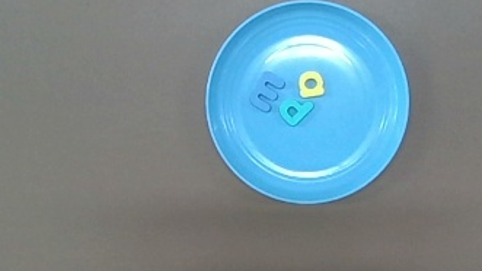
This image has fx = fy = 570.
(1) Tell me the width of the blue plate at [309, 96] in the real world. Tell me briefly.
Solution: 7.7 inches wide.
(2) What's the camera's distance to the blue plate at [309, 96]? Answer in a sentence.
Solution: That's 22.1 inches.
